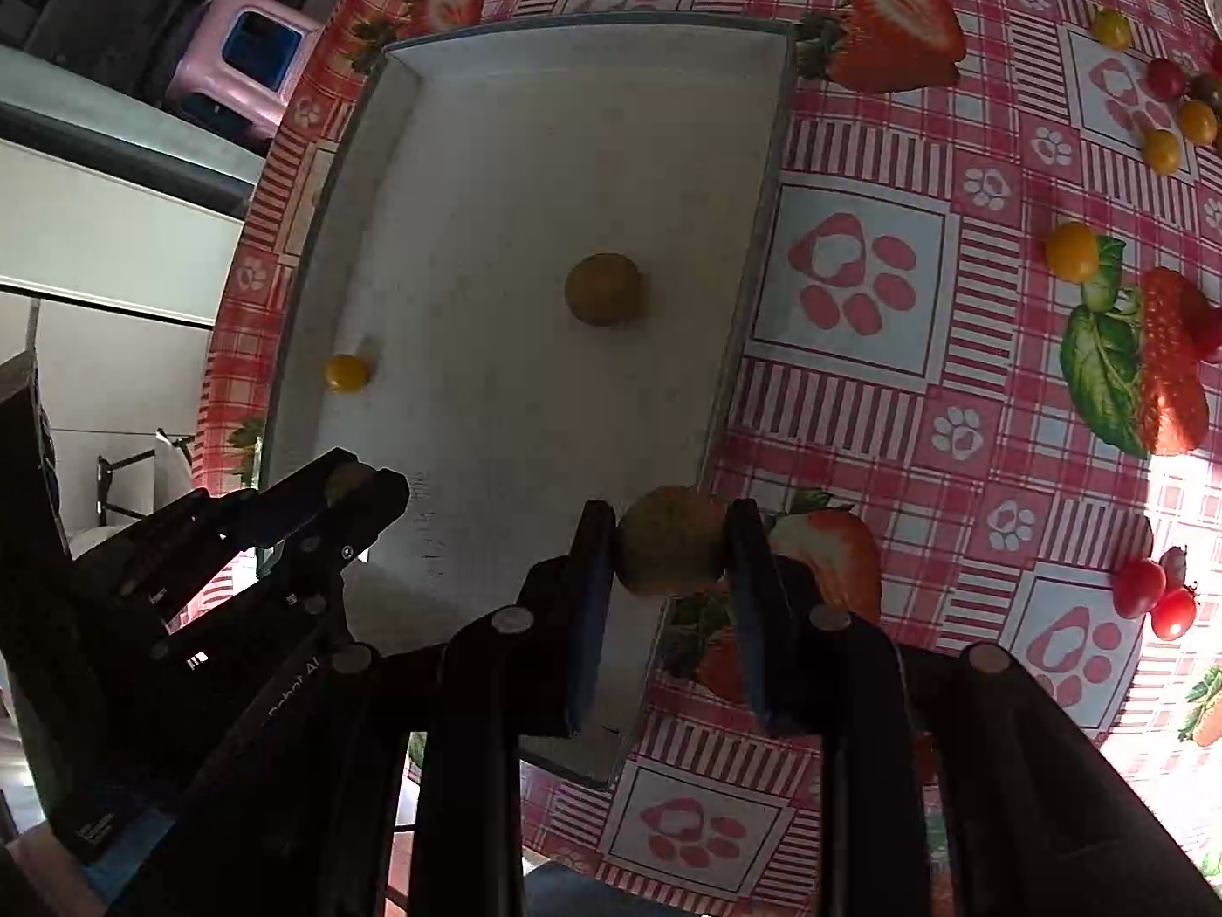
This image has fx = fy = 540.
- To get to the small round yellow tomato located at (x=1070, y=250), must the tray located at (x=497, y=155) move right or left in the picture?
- right
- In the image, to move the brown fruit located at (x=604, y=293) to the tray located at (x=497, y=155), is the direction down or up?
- up
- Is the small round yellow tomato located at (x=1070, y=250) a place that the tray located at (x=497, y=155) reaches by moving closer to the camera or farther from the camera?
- closer
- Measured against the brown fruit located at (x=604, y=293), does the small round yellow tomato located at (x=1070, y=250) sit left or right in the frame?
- right
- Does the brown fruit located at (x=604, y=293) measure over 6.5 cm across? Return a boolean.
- false
